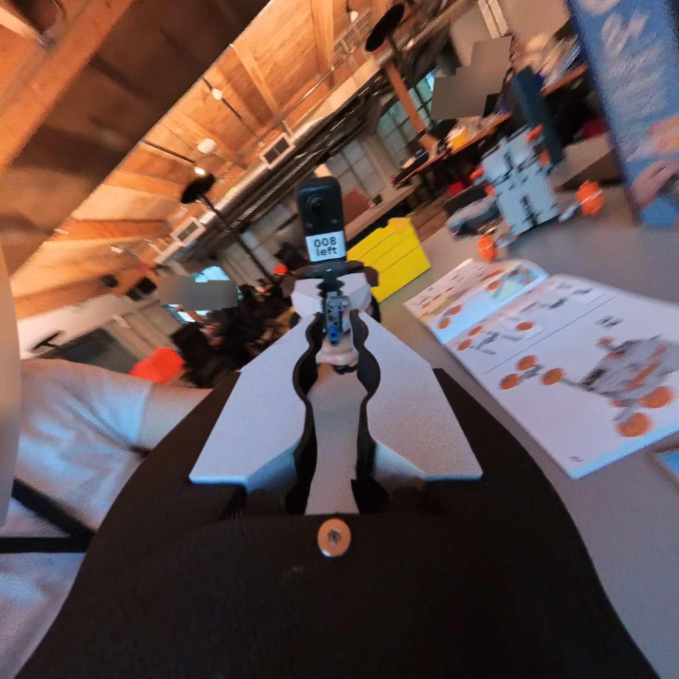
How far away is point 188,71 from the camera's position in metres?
2.752

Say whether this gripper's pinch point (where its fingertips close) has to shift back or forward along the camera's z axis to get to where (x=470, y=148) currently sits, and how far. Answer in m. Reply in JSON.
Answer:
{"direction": "forward", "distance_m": 2.942}

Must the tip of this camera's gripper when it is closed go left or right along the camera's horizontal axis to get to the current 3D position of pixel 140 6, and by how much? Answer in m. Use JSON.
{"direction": "left", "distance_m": 1.504}

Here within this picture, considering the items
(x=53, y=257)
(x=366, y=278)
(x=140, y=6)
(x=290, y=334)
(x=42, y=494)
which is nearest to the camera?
(x=290, y=334)

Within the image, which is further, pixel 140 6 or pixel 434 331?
pixel 140 6

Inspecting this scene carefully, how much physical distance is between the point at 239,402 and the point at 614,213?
0.435 m

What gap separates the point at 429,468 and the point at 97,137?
410.9 centimetres

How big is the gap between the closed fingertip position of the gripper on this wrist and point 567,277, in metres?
0.248

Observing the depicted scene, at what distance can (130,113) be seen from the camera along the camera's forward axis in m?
2.763

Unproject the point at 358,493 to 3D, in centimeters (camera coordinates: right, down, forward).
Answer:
(1.5, 12.5, 23.1)

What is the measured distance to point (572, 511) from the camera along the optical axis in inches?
5.53

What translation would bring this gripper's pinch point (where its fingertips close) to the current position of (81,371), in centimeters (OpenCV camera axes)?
(-36.8, 6.0, 25.5)

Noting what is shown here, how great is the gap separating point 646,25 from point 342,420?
0.378 metres

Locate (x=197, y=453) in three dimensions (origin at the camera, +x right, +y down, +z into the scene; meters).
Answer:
(-0.034, 0.028, 0.069)

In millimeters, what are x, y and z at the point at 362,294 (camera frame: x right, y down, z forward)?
(17, -33, 213)

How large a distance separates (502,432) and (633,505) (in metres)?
0.118

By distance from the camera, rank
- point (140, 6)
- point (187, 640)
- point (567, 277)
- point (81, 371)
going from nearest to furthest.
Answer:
point (187, 640) < point (567, 277) < point (81, 371) < point (140, 6)

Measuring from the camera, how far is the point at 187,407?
44.2cm

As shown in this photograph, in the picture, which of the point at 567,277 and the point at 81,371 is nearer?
the point at 567,277

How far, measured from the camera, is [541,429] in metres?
0.180

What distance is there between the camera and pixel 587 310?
0.227 m

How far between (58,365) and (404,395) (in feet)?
1.697

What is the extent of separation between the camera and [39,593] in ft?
0.888

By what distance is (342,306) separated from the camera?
0.574 feet

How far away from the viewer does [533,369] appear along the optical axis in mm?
218

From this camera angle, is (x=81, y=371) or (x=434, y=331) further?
(x=81, y=371)

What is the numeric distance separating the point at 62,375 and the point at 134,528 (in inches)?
18.75
